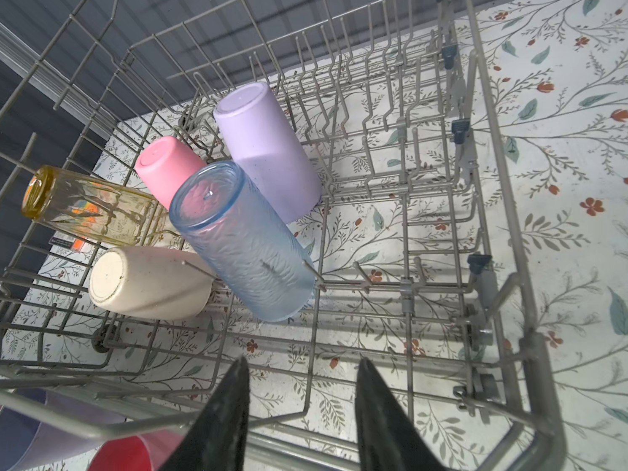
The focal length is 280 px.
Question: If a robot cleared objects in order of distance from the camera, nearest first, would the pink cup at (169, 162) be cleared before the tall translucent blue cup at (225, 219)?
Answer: No

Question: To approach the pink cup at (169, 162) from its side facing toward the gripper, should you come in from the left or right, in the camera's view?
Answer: Right

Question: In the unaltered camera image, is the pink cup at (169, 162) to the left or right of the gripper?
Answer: Left

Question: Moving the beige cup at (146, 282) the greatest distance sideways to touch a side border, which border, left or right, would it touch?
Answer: Right

